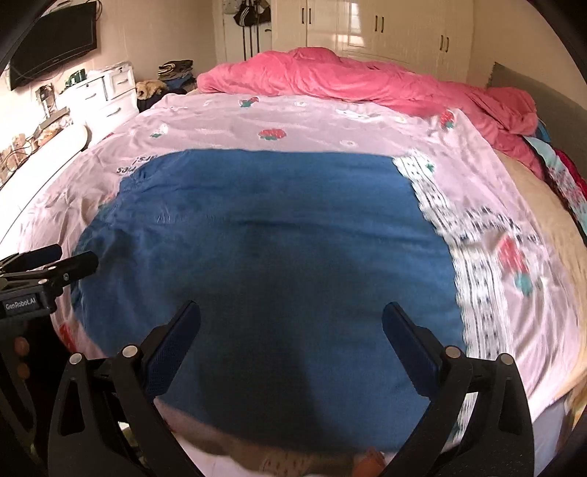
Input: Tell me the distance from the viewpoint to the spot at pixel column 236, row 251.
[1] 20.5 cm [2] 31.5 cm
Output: 1
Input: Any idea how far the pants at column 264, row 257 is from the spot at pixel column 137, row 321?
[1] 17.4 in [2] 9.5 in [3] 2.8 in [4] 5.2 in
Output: 4
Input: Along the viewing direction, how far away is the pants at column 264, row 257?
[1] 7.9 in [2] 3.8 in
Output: 1
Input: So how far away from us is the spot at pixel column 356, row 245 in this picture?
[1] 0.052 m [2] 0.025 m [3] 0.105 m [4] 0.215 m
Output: 4
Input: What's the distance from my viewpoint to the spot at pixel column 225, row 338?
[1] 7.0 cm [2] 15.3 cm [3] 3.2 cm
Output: 2
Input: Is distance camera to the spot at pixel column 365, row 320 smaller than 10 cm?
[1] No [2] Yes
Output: 1
